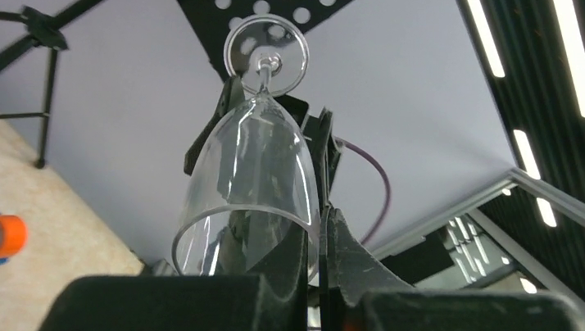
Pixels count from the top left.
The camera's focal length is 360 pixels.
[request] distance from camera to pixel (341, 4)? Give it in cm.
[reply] 48.9 cm
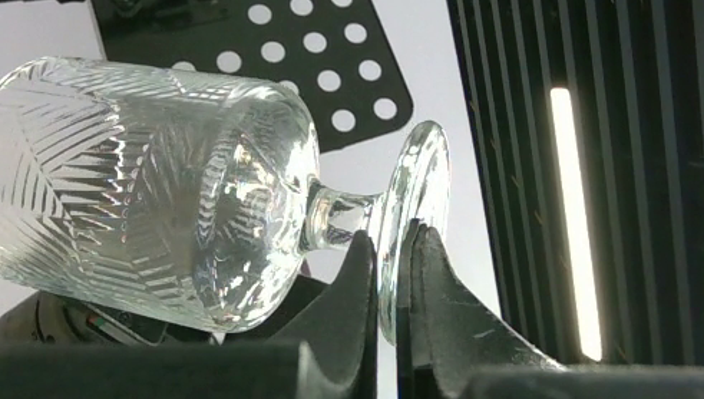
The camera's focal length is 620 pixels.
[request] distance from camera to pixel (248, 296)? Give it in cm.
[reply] 15.9 cm
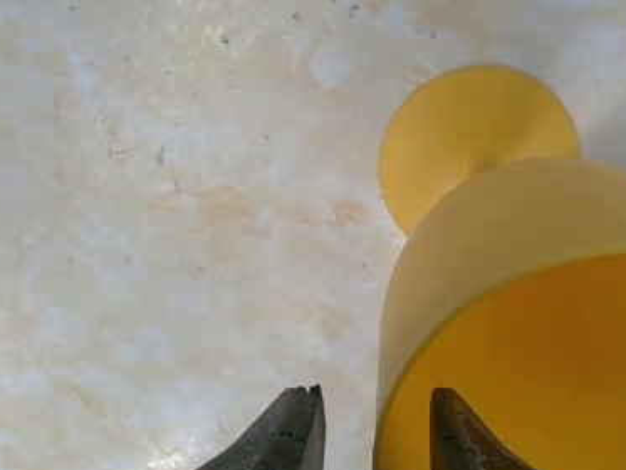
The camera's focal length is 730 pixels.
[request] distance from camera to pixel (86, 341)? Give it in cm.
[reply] 31.2 cm
